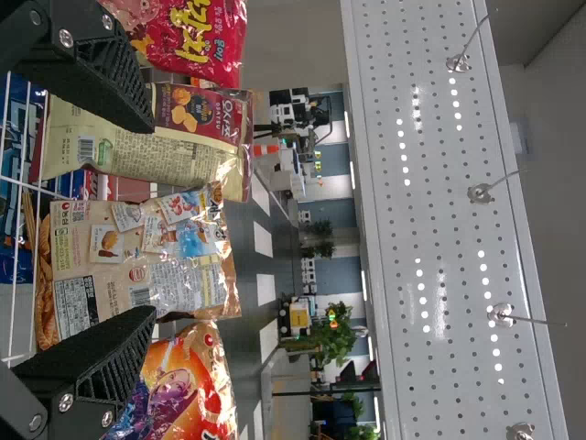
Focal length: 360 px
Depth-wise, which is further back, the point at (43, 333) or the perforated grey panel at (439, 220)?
The perforated grey panel at (439, 220) is the farther one.
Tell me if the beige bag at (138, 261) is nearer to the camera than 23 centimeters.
No
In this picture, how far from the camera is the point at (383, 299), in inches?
It's about 16.6 inches away.
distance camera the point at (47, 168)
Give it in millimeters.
The depth is 382 millimeters.
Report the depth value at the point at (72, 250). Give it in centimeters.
Its depth is about 36.1 centimeters.
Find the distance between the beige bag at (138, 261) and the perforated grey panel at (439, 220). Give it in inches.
Straight line: 13.5 inches.
